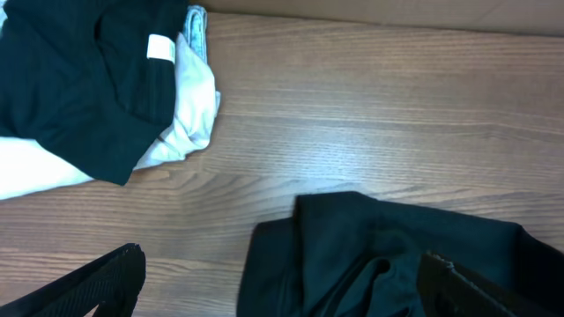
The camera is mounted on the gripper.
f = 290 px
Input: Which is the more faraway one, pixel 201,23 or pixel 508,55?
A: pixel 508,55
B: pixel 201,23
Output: A: pixel 508,55
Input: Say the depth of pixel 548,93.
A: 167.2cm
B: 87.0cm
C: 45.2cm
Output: C: 45.2cm
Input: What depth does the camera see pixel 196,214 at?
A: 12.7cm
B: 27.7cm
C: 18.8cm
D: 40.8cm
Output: D: 40.8cm
